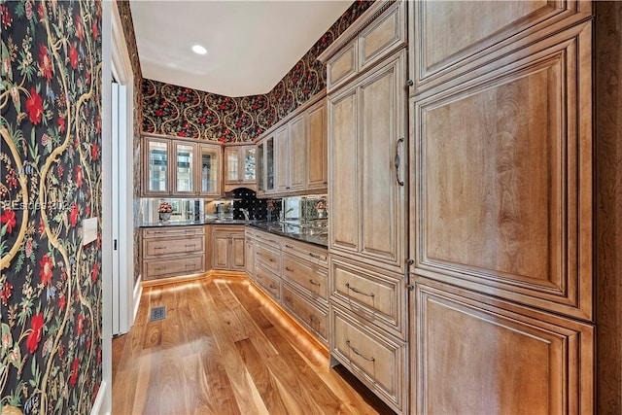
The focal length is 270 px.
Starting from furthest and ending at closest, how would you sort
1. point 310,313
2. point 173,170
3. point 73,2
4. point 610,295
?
1. point 173,170
2. point 310,313
3. point 73,2
4. point 610,295

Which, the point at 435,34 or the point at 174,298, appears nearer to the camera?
the point at 435,34

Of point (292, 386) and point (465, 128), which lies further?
point (292, 386)

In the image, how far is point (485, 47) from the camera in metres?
1.02

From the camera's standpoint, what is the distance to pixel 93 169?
1.35 metres

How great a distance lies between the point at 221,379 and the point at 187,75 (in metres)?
3.95

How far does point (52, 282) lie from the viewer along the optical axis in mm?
897

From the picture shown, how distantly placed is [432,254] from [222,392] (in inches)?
62.3

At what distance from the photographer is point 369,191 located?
1.59 metres

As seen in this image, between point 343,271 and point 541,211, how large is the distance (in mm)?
1155

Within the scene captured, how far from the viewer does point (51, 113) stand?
0.88m

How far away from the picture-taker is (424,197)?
129 centimetres

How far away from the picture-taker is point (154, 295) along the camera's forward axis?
3.52m

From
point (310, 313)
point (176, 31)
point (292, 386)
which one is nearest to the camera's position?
point (292, 386)

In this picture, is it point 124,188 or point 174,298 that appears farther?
point 174,298

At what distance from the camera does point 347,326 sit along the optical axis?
1.79 metres

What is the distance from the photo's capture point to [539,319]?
0.90 meters

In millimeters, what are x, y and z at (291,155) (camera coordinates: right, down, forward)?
(-248, -653, 3336)

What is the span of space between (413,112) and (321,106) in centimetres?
157

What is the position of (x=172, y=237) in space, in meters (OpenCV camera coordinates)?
(-2.06, 0.45, 3.98)

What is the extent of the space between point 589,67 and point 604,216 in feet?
1.43

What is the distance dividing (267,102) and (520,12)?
423 centimetres

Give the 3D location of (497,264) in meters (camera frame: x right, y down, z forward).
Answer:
(0.70, 0.21, 1.00)
